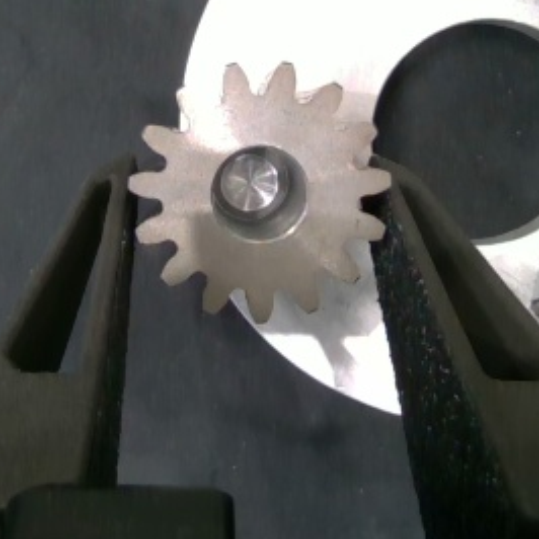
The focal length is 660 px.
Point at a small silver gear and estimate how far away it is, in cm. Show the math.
Location: (260, 187)
Opposite edges: (243, 69), (277, 292)
Apparent size = sqrt((277 - 243)^2 + (292 - 69)^2) = 226 px
True size ≈ 3.6 cm
Distance from the camera = focal length * true size / apparent size = 660 * 3.6 / 226 = 10.5 cm
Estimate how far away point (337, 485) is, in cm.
17.0
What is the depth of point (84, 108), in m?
0.16
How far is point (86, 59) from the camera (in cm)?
16.0
